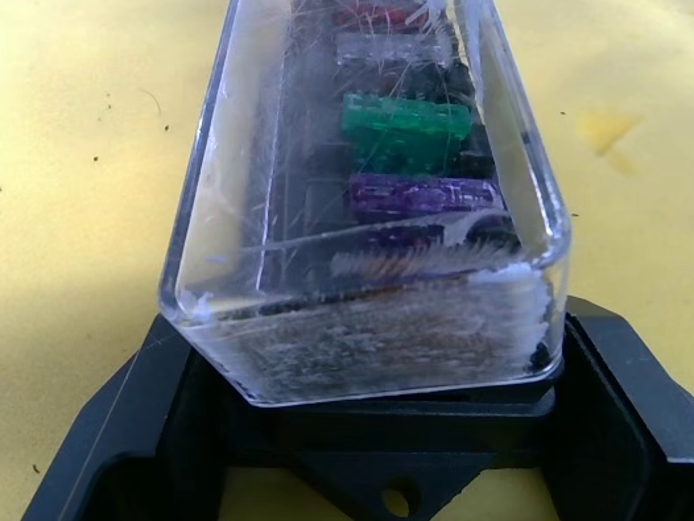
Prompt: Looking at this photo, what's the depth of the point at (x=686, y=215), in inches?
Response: 4.7 in from the camera.

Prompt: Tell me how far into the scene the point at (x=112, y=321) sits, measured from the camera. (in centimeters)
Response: Approximately 9.6 cm.

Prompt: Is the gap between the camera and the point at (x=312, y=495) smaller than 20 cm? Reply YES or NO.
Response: YES.

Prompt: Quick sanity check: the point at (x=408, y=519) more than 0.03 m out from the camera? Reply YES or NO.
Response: YES.

